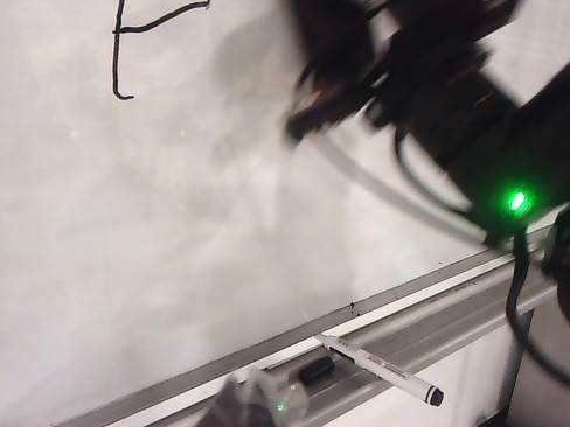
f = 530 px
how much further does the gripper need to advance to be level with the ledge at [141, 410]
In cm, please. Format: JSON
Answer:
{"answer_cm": 21}
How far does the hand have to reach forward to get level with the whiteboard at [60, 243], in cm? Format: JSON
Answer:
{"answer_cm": 21}
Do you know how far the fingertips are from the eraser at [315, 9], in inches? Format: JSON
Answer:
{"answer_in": 11}
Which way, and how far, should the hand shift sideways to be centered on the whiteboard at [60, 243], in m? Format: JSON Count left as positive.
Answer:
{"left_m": 0.14}
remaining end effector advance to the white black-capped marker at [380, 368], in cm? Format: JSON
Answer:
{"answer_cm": 27}
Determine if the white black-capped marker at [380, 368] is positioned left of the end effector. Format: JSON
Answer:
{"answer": false}
